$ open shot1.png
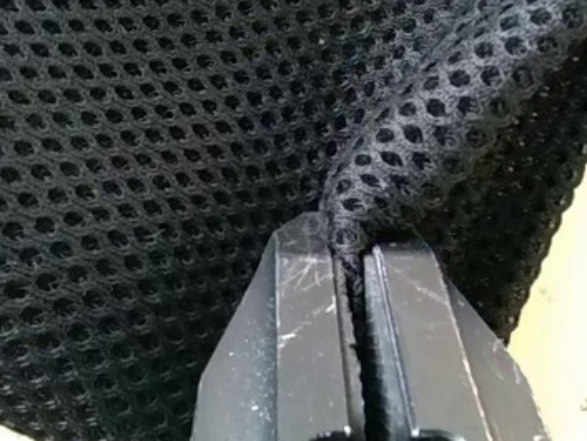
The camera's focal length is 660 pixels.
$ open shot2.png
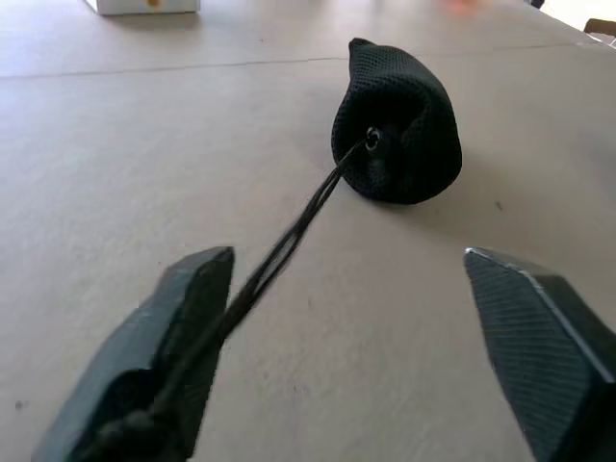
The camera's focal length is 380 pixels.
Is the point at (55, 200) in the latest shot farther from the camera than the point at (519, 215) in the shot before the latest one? Yes
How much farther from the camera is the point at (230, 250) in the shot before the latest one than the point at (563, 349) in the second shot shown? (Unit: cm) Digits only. 3.7
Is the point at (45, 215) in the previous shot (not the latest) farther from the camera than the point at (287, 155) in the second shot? No
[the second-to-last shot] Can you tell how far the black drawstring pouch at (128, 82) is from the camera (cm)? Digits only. 10.2
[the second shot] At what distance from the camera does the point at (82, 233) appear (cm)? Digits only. 15.9
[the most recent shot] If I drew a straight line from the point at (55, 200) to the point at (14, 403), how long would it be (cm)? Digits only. 9.1
